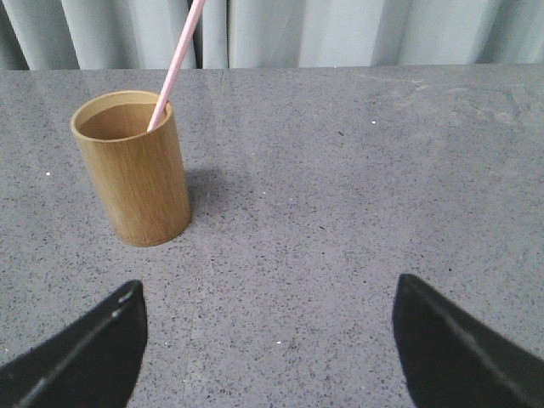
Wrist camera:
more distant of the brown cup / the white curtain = the white curtain
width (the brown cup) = 7.8 centimeters
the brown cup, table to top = 12.8 centimeters
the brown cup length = 14.6 centimeters
